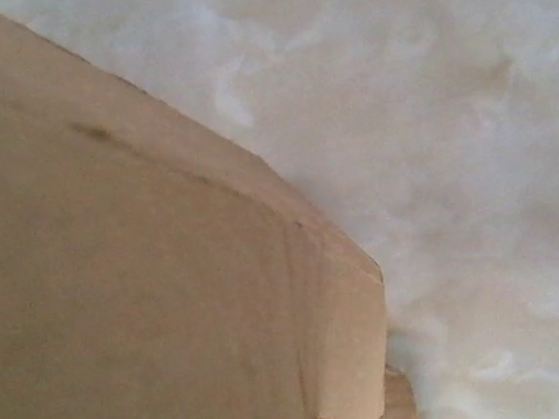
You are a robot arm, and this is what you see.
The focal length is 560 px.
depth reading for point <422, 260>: 17.3 cm
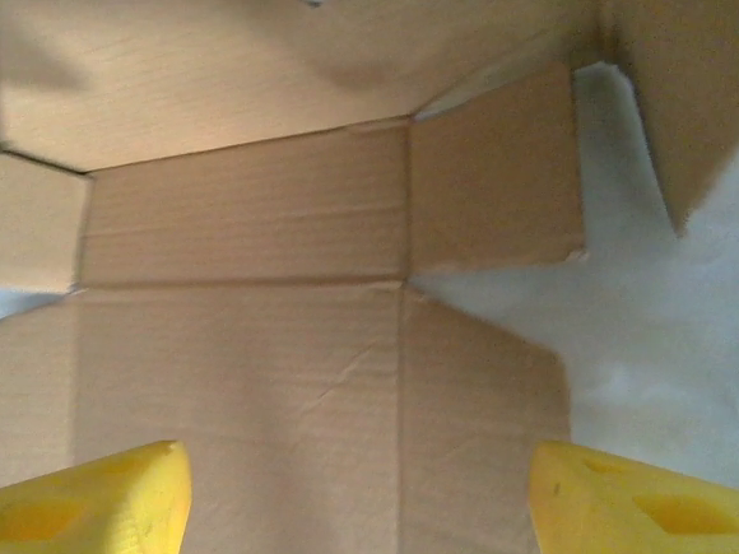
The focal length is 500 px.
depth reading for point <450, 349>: 14.1 cm
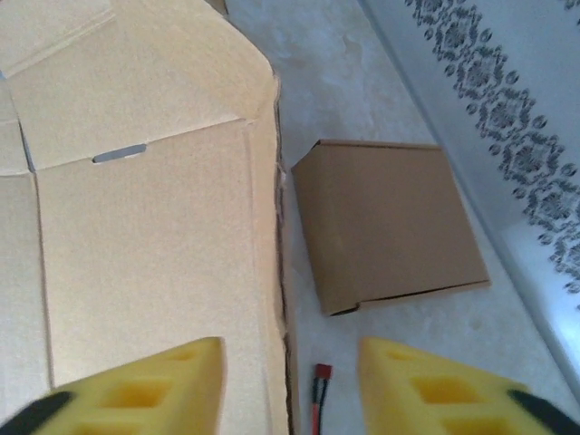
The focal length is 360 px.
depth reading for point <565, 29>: 34.8 cm
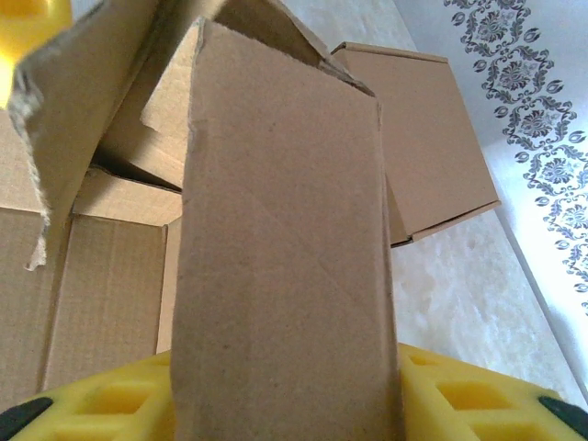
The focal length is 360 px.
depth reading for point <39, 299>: 16.0 cm
